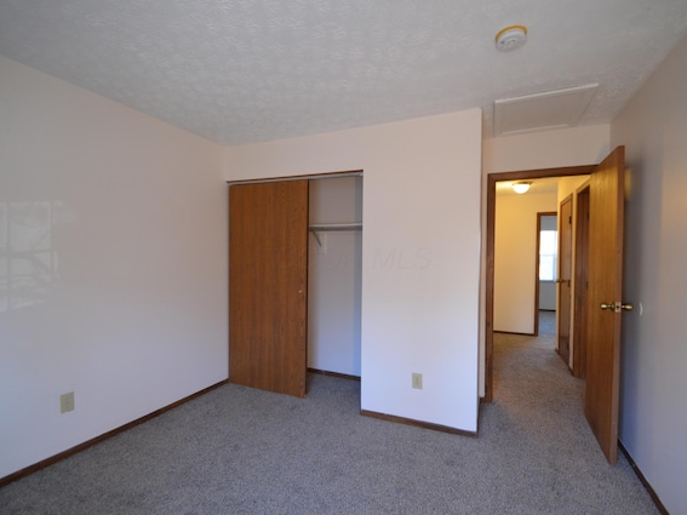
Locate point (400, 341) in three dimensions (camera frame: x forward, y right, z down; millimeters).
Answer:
(2565, 469, 682)

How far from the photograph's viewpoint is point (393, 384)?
259 centimetres

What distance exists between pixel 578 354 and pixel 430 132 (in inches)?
117

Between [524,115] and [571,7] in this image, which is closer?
[571,7]

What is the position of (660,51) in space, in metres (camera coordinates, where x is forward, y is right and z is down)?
(1.60, 1.67, -1.08)

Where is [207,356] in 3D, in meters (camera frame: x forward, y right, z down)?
(3.19, -1.34, 0.99)

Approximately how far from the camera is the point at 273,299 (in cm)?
315

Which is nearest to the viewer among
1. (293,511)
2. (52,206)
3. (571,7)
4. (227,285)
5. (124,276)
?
(571,7)

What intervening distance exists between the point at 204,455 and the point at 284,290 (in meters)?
1.42

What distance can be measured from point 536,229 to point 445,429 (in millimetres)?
4448

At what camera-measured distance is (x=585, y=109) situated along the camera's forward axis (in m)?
2.25

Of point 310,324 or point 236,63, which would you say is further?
point 310,324

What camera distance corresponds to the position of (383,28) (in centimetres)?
151

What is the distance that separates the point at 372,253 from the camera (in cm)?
267

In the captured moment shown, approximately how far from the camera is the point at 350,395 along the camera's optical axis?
3069 mm

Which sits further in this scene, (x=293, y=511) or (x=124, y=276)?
(x=124, y=276)

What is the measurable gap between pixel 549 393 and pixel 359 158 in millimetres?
2888

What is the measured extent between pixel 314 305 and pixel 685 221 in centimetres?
305

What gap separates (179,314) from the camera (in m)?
2.90

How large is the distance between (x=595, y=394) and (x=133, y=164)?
3.91 m

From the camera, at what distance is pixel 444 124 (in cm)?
240

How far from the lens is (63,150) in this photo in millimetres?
2133

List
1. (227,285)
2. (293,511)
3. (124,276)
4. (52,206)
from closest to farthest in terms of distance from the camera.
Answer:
(293,511) → (52,206) → (124,276) → (227,285)
